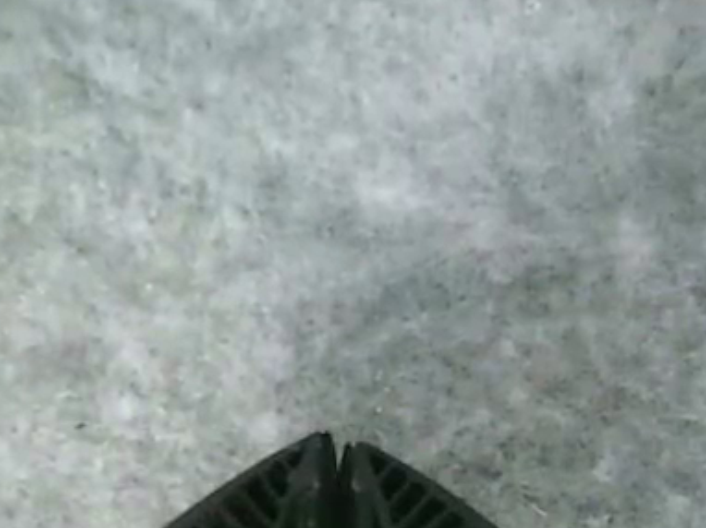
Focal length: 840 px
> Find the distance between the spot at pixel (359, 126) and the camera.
It's 13.6 centimetres away.
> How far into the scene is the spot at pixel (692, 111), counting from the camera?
Maybe 13.6 centimetres.
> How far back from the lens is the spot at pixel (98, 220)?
The depth is 13.6 centimetres.
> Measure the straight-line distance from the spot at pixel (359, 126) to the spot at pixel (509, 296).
My estimate is 3.7 centimetres.
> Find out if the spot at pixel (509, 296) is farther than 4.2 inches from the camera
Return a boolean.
true
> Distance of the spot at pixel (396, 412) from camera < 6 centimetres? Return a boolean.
false
